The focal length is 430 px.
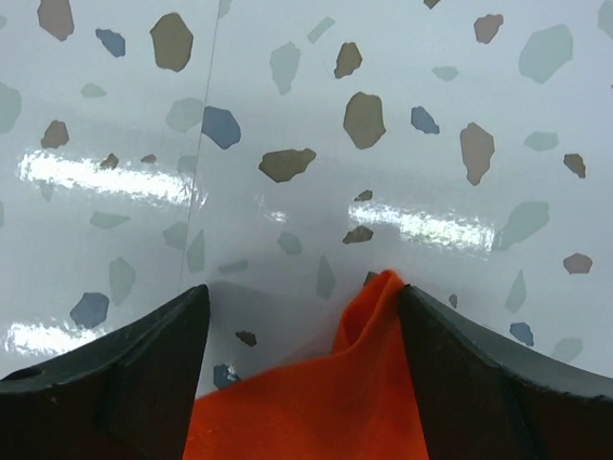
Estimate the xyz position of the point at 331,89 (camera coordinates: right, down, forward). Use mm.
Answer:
(8, -48, 147)

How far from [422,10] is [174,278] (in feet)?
0.413

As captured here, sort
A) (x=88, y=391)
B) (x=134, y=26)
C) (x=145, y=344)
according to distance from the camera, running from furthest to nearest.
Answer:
(x=134, y=26), (x=145, y=344), (x=88, y=391)

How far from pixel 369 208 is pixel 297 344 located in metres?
0.055

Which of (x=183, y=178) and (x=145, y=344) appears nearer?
(x=145, y=344)

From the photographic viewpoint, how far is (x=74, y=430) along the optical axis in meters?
0.064

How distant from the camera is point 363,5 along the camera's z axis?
0.476 feet

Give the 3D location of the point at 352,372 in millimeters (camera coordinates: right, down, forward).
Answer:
(16, 48, 143)

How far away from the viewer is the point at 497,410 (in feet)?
0.241

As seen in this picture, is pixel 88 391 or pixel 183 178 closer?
pixel 88 391

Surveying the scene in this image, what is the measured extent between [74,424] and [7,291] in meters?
0.114

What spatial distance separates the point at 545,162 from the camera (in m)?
0.149

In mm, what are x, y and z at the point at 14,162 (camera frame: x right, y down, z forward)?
(-102, -23, 148)

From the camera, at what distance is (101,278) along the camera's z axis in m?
0.151

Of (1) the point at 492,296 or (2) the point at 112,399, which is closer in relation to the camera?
(2) the point at 112,399

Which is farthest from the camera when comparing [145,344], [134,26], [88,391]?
[134,26]

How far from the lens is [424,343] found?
0.120 metres

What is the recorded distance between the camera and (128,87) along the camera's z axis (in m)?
0.147

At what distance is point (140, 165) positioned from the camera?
149 mm

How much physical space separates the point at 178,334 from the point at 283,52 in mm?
98

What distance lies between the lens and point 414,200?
5.90 inches

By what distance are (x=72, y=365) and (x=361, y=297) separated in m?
0.096

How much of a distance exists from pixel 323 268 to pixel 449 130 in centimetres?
6.5
